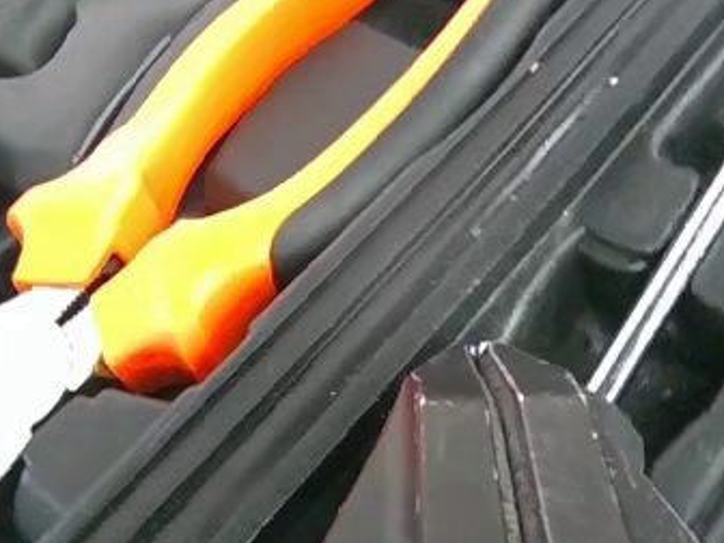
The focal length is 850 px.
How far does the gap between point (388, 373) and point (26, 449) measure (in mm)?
46

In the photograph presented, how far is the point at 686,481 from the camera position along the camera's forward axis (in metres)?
0.099

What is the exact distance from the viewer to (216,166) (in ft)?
0.436

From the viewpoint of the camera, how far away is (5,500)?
0.354 feet

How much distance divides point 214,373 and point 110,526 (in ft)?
0.070

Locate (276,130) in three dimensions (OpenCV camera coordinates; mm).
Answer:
(-13, -22, 134)

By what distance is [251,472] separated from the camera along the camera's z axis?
0.319 feet

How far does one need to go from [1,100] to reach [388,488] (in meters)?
0.116

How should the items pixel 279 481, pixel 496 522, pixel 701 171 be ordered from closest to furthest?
1. pixel 496 522
2. pixel 279 481
3. pixel 701 171

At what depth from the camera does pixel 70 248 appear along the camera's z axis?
124 millimetres

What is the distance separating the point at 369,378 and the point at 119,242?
4.5 centimetres

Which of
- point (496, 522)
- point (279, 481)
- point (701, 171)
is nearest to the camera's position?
point (496, 522)

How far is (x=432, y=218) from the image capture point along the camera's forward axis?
0.114 metres

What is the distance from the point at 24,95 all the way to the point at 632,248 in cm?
10.3

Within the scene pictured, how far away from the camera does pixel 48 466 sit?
0.340 feet

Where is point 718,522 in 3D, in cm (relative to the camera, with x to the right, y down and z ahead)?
(4.3, 3.0, 9.8)

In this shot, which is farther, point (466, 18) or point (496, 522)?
point (466, 18)

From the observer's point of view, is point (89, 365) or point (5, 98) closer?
point (89, 365)

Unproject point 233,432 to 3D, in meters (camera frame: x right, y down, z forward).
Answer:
(-0.015, 0.019, 0.099)

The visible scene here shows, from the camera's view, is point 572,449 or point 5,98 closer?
point 572,449

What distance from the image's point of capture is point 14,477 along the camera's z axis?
10.8 cm

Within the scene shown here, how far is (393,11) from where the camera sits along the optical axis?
15.0cm

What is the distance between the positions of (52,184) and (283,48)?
4.2cm
